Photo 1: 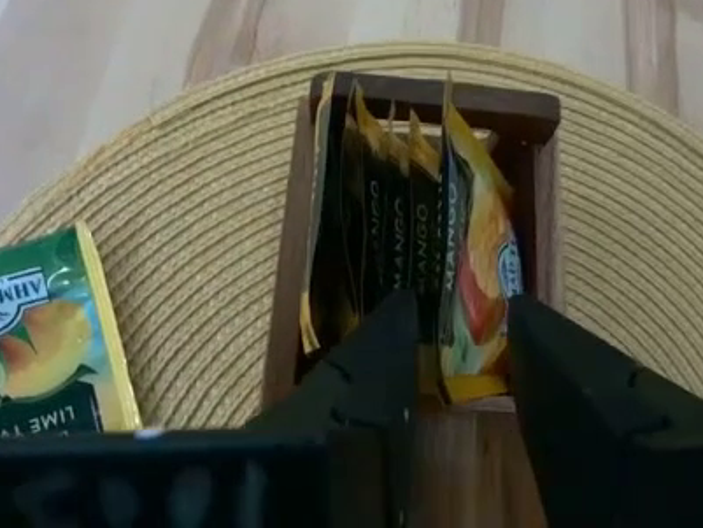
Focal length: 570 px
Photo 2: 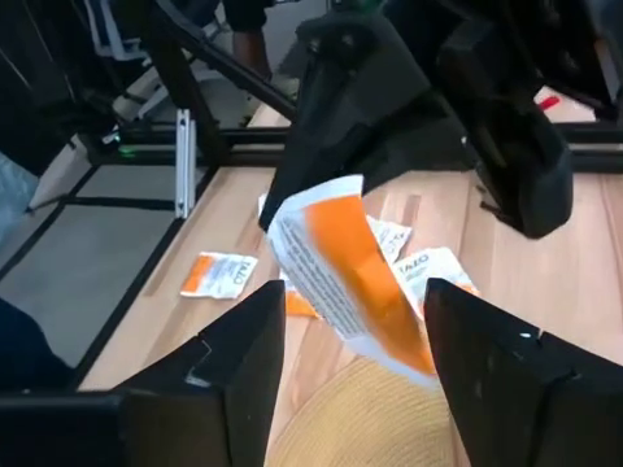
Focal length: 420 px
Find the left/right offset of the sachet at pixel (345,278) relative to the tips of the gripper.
Left 0.4 centimeters.
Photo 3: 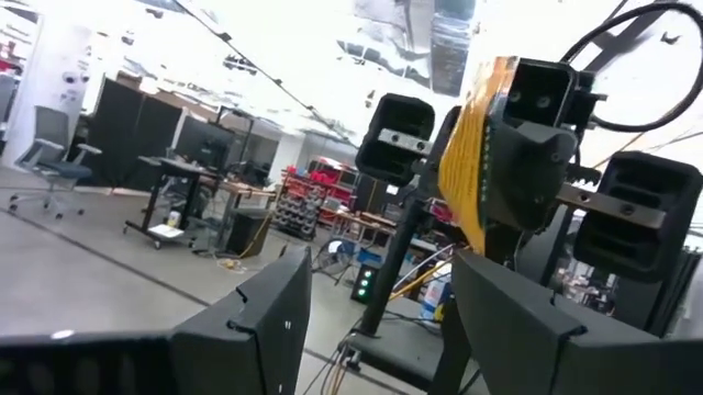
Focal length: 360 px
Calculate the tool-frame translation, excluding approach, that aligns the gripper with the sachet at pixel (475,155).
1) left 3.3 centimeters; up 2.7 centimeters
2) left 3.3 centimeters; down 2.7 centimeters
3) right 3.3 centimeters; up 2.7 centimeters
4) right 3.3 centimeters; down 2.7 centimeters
3
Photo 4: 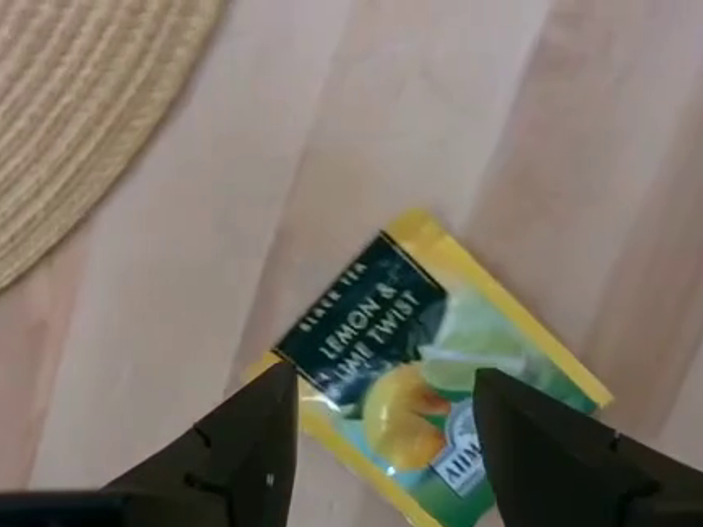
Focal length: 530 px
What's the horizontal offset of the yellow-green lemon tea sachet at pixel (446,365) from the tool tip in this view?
Right 1.7 centimeters.
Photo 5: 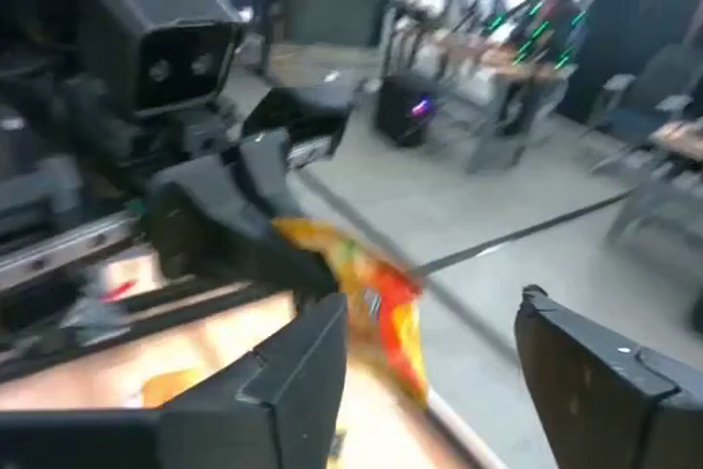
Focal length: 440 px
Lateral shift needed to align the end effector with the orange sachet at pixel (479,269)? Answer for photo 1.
Right 0.4 centimeters.
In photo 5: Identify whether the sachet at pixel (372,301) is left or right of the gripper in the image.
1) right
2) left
2
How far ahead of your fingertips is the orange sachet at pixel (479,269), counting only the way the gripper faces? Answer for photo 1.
2.7 centimeters.
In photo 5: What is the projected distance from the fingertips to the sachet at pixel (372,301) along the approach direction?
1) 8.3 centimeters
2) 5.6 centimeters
2
